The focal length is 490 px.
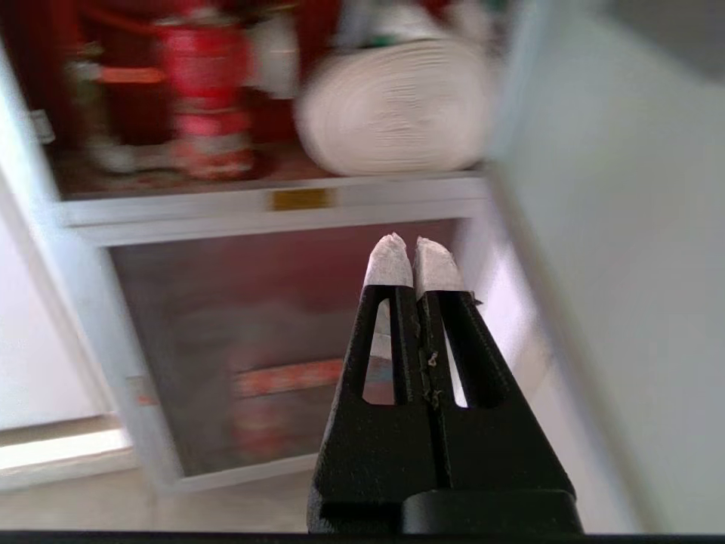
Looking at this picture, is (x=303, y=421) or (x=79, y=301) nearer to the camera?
(x=79, y=301)

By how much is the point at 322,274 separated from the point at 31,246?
532 millimetres

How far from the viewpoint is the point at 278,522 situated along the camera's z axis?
1222 mm

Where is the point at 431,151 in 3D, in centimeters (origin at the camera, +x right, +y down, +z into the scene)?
(10.1, -17.6, 71.7)

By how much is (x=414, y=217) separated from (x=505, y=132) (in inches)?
7.21

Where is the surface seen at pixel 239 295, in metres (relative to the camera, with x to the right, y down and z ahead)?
(-0.198, 0.038, 0.788)

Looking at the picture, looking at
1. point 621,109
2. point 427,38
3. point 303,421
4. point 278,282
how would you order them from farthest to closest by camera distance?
point 303,421, point 278,282, point 427,38, point 621,109

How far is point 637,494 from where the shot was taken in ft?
1.225

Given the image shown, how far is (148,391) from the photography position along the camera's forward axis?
883mm

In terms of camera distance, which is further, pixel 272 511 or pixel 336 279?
pixel 272 511

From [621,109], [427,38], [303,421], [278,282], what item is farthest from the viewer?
[303,421]

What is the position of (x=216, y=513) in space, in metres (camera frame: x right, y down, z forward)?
(-0.372, 0.614, 1.244)

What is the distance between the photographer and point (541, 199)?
0.568 m

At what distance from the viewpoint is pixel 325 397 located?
1.024 metres

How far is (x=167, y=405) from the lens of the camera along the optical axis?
0.926 m

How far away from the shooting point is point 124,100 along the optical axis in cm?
64.6

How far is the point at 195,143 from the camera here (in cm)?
66.5

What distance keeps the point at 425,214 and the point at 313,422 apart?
1.860 feet

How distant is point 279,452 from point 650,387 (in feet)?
2.989

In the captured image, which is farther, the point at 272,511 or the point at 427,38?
the point at 272,511

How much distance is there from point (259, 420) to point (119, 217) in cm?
55.1

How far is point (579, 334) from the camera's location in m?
0.470

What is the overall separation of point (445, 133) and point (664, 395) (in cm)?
45.0
